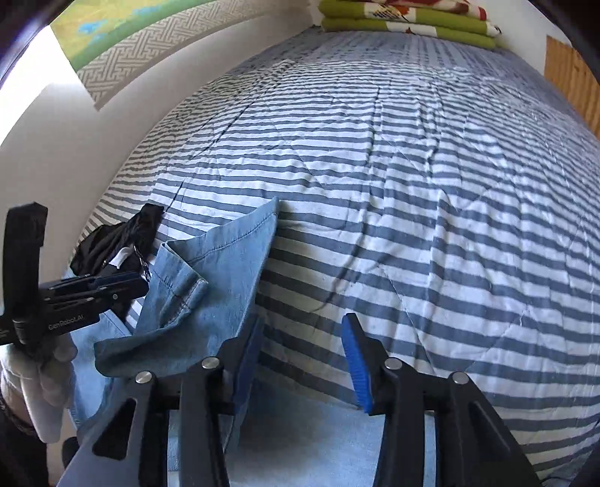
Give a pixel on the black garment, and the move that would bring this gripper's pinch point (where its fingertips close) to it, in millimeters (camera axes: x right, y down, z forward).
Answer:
(120, 239), offset (-275, -68, 144)

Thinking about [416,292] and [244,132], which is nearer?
[416,292]

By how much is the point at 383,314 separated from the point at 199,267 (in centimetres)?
17.9

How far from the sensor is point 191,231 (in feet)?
0.862

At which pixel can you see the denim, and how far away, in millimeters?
(210, 270), 219 millimeters

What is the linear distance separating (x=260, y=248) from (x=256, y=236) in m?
0.015

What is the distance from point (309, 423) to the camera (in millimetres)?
138

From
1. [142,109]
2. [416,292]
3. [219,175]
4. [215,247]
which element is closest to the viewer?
[416,292]

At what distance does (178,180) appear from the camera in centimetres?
32.9

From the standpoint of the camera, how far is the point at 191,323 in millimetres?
196

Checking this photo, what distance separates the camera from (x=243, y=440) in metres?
0.142

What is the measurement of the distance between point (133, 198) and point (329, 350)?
0.462m

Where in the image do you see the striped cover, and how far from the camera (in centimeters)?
(412, 209), 19.0 centimeters

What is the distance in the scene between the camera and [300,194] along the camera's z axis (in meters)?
0.234

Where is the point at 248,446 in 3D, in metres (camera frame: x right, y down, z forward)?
(-0.042, 0.152, 0.139)

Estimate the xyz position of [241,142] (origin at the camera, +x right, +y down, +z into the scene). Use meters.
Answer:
(-0.092, -0.187, 0.322)

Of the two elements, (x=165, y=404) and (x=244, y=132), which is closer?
(x=165, y=404)

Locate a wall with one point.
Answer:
[75, 149]

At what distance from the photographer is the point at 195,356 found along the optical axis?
0.591ft

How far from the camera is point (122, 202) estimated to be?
0.387m

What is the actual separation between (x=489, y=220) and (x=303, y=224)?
0.184 meters
